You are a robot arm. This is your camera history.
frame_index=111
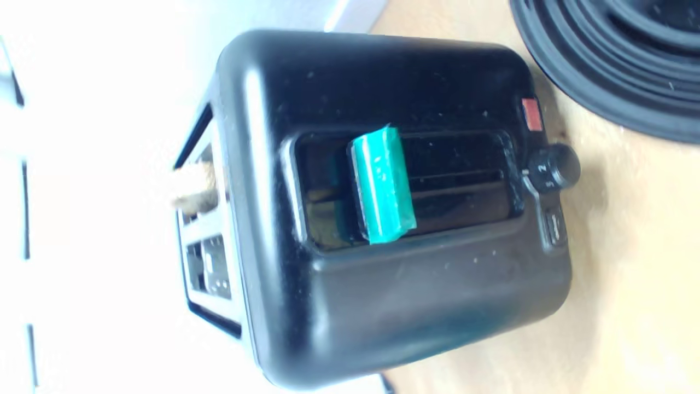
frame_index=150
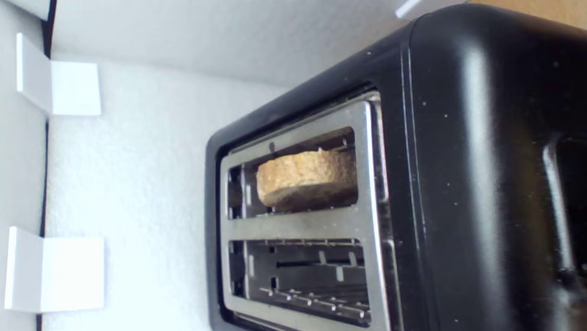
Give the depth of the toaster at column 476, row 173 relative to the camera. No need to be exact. 202 mm
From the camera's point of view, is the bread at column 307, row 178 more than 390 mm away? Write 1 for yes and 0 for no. 0
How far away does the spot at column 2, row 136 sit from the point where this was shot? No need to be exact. 366 mm
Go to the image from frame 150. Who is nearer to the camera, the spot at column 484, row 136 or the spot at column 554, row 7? the spot at column 484, row 136
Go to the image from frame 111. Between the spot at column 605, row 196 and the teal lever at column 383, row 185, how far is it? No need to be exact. 193 mm
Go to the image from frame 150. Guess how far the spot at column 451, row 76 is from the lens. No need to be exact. 214 mm
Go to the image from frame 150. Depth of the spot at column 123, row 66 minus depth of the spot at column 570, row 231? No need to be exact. 319 mm
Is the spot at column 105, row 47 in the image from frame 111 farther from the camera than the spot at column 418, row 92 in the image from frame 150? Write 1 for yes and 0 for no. 1
